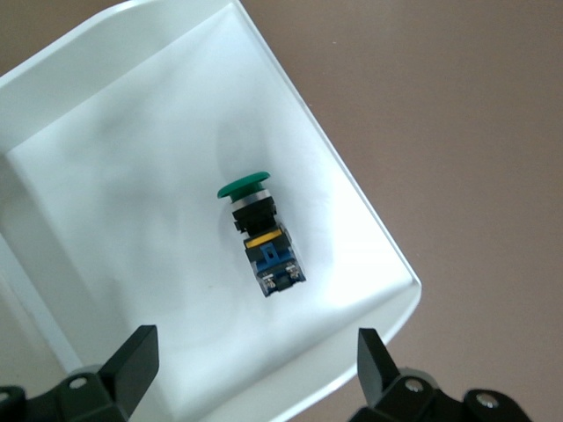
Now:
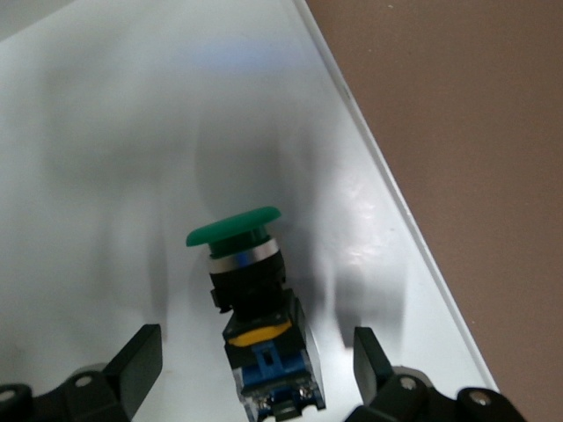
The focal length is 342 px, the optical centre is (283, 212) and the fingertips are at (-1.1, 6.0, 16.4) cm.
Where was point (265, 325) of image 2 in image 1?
[266, 233]
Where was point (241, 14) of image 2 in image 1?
[236, 63]
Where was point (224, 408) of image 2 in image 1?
[246, 297]
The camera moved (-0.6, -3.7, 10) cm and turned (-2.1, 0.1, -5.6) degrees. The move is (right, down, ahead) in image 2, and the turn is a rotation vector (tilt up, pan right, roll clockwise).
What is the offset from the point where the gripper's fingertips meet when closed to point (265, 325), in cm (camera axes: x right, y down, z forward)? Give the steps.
Same point in image 1: (266, 233)
Lens distortion: small
Corrected for the turn = (266, 233) rotated by (2.1, -0.1, 5.6) degrees = (264, 219)
Parallax in y = 219 - 325 = -106 px
Pixels from centre = 219 - 212 = 7 px
Depth = (focal length * move down - pixels from centre * move ahead) / parallax = (342 * (-3.7) - 7 * 10) / (-106) = (-1265.4 - 70) / (-106) = -1335.4 / (-106) = 12.6 cm
Right of the camera = (x - centre x) * depth / focal length = (265 - 283) * 12.6 / 342 = -0.7 cm
Down from the camera = (y - centre y) * depth / focal length = (325 - 212) * 12.6 / 342 = 4.2 cm
From the fingertips = (right, down, depth) - fingertips = (-0.7, 4.2, 12.6) - (-1.1, 6.0, 16.4) = (0.4, -1.8, -3.8) cm
Between the fingers? no
